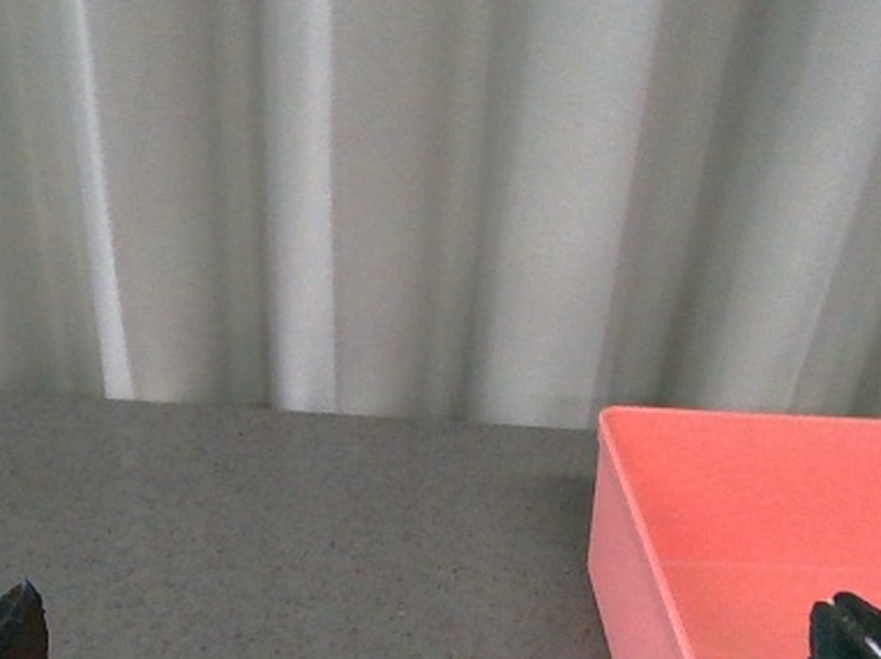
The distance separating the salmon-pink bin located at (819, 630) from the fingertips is 4.4 centimetres.
